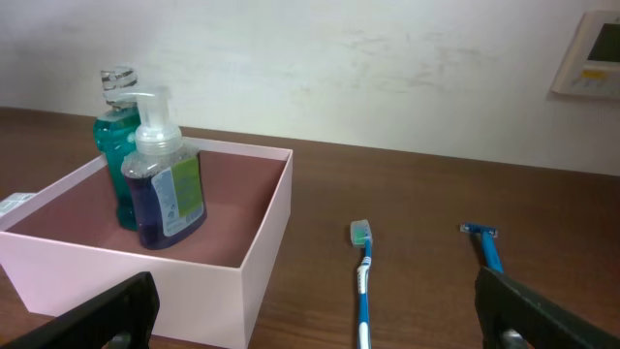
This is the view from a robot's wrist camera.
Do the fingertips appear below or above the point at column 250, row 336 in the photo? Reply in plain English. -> In the photo, the fingertips are above the point at column 250, row 336.
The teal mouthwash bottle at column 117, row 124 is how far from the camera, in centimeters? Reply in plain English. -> Depth: 30.2 centimeters.
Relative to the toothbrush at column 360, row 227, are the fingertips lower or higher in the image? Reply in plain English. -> In the image, the fingertips appear lower than the toothbrush at column 360, row 227.
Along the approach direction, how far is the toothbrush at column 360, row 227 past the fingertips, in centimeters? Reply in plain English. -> Looks like 24.3 centimeters.
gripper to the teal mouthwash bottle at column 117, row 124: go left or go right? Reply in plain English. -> Confirmed: left.
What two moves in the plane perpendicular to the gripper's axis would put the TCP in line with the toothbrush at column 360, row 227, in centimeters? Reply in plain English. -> The gripper should go 6.2 centimeters right and 14.2 centimeters down.
